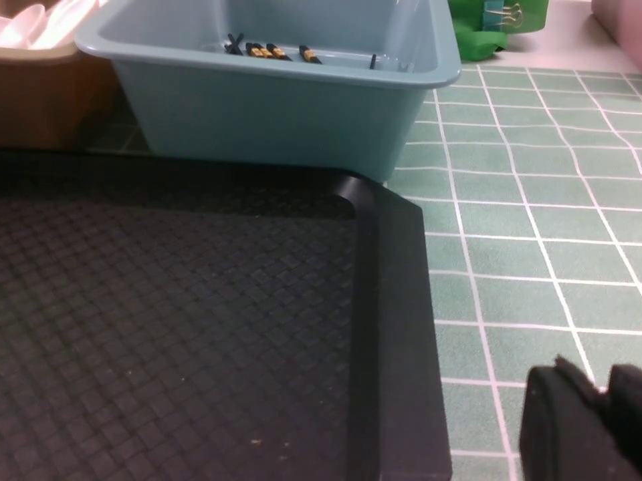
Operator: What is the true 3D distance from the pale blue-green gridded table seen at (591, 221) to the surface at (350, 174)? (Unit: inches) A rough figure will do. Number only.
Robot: 6
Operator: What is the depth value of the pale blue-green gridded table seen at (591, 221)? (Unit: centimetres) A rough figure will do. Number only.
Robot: 39
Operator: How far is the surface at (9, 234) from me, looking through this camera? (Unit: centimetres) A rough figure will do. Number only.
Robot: 37
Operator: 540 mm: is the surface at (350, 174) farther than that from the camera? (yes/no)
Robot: No
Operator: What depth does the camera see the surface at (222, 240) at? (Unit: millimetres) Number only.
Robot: 367
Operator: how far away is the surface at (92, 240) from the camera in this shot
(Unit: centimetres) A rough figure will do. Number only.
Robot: 37
